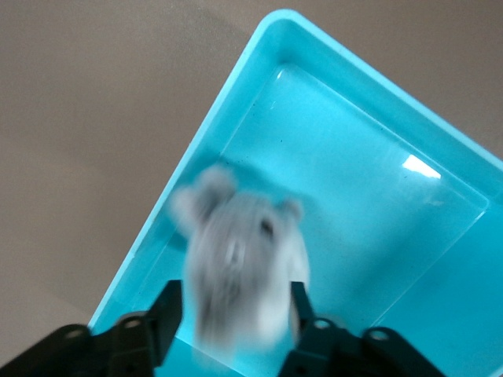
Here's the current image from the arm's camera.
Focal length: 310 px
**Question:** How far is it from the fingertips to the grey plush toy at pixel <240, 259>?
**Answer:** 27mm

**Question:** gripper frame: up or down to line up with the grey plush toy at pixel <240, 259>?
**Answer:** up

